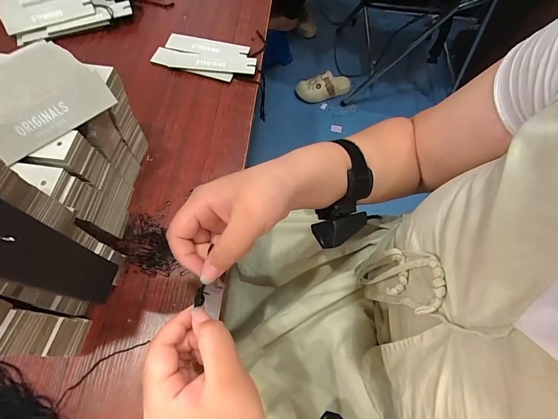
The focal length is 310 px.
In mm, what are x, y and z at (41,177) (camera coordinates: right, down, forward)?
(-202, -27, 264)

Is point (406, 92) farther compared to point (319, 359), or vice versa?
point (406, 92)

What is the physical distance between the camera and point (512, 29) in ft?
3.33

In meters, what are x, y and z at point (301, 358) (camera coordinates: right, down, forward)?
(0.030, 0.199, 0.416)

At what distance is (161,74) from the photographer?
0.47m

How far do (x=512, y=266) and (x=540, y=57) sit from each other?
0.539 ft

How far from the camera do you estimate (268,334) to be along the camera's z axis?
426 millimetres

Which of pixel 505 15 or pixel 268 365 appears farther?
pixel 505 15

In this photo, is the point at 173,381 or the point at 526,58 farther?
the point at 526,58

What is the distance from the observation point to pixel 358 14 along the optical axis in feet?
4.76

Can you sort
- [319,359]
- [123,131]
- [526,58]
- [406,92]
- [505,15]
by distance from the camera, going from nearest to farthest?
[526,58] < [123,131] < [319,359] < [505,15] < [406,92]

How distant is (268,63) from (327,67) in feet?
1.10

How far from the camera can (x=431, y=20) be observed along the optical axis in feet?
3.49

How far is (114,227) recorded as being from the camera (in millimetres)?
335

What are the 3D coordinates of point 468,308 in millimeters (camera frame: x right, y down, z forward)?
(123, 65, 203)

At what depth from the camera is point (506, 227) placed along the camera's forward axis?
0.19m

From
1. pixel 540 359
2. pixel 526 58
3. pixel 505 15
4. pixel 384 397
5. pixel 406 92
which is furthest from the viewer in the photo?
pixel 406 92

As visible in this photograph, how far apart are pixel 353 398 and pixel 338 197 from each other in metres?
0.25

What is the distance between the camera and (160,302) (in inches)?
12.99

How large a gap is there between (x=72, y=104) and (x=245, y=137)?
197 mm

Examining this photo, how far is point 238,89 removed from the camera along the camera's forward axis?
0.45 m

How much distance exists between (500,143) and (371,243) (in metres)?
0.20
